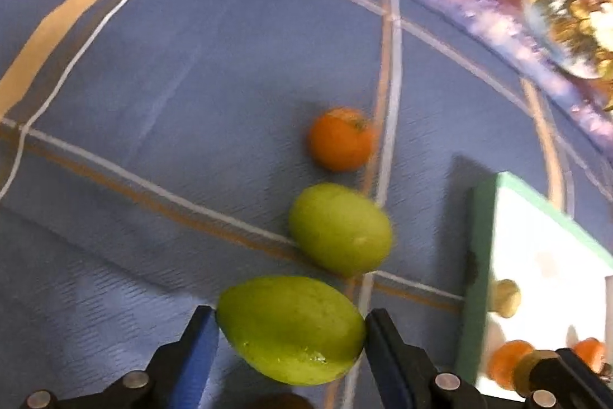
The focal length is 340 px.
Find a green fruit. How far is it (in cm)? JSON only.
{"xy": [295, 330], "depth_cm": 10.7}
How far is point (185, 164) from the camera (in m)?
0.166
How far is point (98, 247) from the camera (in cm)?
14.2
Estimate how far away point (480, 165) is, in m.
0.237
